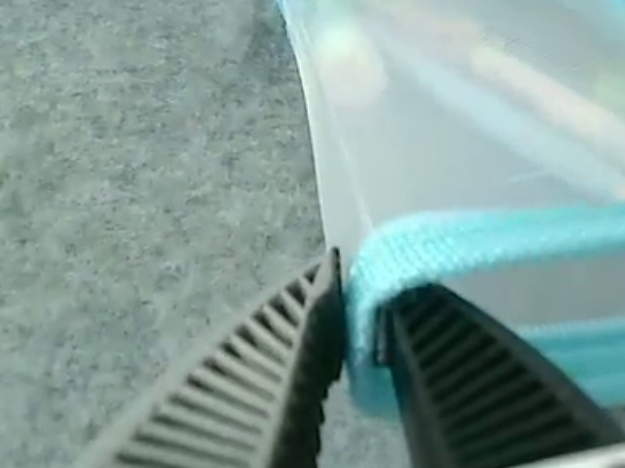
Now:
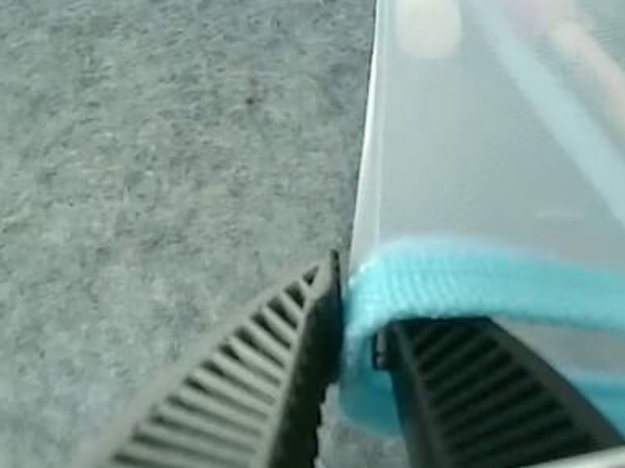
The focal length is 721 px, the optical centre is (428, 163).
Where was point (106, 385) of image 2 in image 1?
hidden
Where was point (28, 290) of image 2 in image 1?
[198, 256]
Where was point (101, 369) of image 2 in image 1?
hidden
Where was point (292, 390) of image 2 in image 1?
on the gripper
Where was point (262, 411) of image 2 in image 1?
on the gripper
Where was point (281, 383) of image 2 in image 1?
on the gripper
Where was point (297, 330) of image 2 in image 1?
on the gripper
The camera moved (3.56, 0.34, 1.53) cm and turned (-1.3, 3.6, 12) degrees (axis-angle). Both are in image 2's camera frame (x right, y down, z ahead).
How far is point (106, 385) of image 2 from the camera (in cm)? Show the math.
In image 1: hidden, so can't triangulate
Depth by eye ~ 19.5 cm
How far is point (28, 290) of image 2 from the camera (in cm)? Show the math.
In image 1: (198, 256)
Lens distortion: small
Corrected for the turn = (198, 256) rotated by (1.3, -3.6, -12) degrees = (172, 293)
Shift in x = 172 - 28 = 144 px
Pixels from centre = 172 - 428 = -256 px
Depth = (focal length * move right - pixels from centre * move ahead) / shift = (721 * 3.56 - (-256) * 1.53) / 144 = (2566.76 - (-391.68)) / 144 = 2958.44 / 144 = 20.5 cm
